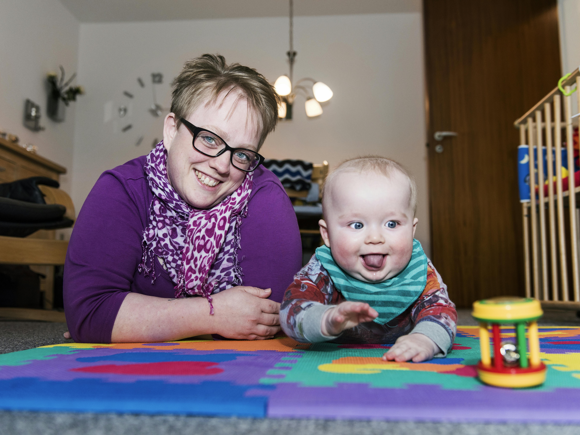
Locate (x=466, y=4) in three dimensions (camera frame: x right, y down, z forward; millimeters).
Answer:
(1407, -1694, 3617)

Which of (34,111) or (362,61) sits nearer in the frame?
(34,111)

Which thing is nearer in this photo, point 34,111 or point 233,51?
point 34,111

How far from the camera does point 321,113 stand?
4.09 meters

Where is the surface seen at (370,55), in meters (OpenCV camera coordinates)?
(0.75, -1.51, 4.21)

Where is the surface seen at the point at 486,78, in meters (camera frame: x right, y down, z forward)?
(1.55, -1.10, 3.59)

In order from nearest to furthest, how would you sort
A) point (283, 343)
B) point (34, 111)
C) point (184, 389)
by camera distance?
1. point (184, 389)
2. point (283, 343)
3. point (34, 111)

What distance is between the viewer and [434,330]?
0.79m

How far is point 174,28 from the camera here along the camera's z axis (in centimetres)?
437

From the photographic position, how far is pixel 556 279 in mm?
2102

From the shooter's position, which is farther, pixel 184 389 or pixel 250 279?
pixel 250 279

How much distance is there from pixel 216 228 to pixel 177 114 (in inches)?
11.5

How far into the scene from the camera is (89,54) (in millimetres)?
4364

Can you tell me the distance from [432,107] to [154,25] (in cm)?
275

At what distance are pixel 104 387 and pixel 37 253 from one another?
1621mm

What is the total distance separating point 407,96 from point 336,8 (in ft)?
3.38

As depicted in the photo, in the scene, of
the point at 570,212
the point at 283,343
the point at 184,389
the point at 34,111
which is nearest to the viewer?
the point at 184,389

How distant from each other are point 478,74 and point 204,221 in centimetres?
325

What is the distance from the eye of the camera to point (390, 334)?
1.02m

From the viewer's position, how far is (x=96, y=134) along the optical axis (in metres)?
4.27

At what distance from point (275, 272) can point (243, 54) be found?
3.66 meters

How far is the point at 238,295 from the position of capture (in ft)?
3.31

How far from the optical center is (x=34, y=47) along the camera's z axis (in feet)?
11.8
